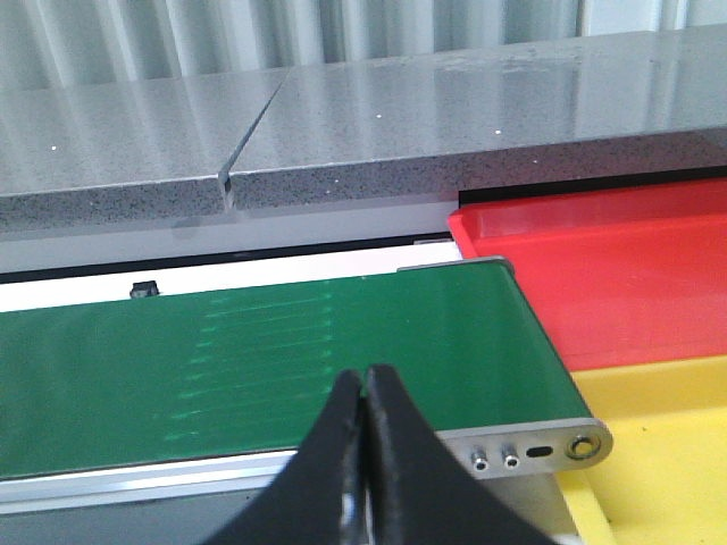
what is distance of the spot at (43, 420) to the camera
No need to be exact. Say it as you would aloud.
two hundred eighty-six millimetres
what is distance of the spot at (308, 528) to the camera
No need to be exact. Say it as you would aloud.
sixty-three millimetres
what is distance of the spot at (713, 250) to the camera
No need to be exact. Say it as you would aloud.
four hundred ninety-nine millimetres
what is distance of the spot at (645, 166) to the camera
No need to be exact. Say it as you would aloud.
five hundred twenty millimetres
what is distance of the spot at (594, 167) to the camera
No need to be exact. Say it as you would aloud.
five hundred nineteen millimetres
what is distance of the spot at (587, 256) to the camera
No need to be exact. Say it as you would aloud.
five hundred fourteen millimetres
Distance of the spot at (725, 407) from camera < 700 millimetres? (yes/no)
yes
